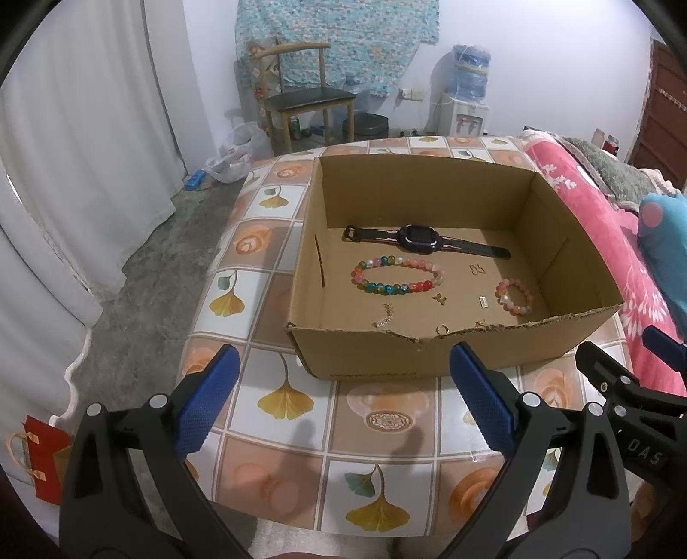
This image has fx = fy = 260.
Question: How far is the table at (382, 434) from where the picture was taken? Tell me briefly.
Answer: Close to 201 mm.

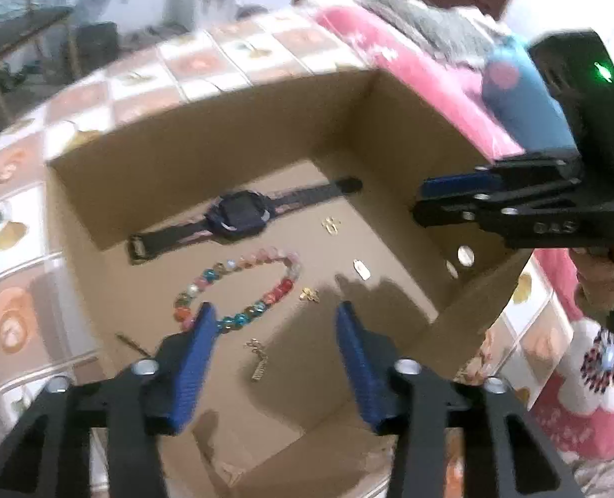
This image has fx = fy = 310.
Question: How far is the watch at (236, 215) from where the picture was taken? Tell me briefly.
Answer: Close to 250 mm.

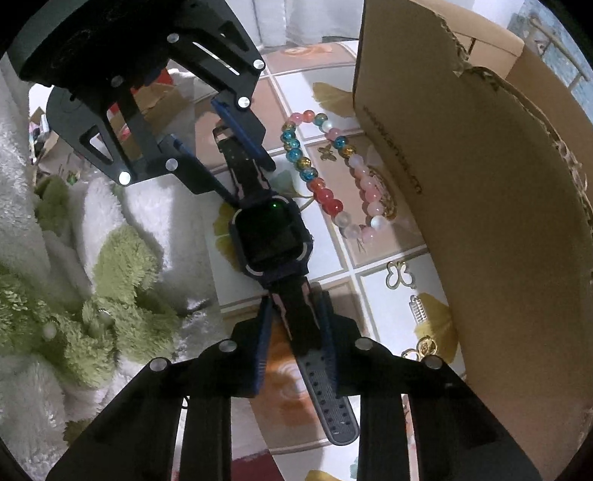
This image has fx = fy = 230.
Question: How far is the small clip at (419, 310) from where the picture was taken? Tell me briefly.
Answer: Close to 132 mm.

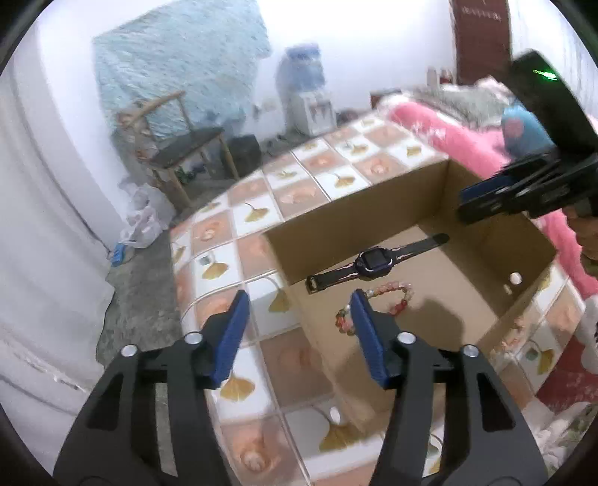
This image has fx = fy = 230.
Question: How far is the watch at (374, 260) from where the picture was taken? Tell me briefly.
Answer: Close to 305 mm.

